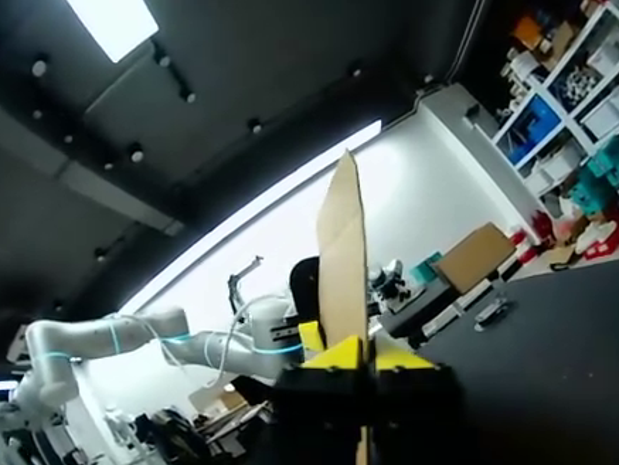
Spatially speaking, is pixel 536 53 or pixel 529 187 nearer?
pixel 536 53

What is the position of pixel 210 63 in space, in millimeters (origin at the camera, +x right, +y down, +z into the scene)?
(-953, -1469, 2240)

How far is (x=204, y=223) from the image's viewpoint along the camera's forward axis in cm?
370.5

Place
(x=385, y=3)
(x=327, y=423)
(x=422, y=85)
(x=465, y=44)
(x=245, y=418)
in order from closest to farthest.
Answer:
1. (x=327, y=423)
2. (x=245, y=418)
3. (x=385, y=3)
4. (x=465, y=44)
5. (x=422, y=85)

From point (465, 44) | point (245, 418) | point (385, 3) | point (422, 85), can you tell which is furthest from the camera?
point (422, 85)

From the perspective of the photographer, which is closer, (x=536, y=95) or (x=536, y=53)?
(x=536, y=53)

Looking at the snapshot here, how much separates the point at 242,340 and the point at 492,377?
0.460m

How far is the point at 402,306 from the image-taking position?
5.651ft

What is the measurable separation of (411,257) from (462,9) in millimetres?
2929

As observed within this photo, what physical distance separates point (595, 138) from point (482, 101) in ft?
6.111

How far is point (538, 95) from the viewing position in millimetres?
1881

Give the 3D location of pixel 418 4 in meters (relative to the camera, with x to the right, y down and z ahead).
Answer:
(1.053, -2.481, 2.360)

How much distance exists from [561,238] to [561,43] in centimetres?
185.3

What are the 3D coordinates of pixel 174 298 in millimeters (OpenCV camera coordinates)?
(-1851, 880, 3672)

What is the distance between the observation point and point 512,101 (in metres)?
2.365

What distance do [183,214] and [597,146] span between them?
4.589 metres

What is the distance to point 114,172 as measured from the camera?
7.881 feet

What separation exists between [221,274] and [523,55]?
403.2cm

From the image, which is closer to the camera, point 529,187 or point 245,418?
point 245,418

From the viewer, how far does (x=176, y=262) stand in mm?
3343

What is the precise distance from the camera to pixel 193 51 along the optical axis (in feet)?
6.650

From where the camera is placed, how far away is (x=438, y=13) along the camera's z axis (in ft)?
7.700

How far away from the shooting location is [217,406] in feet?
10.202
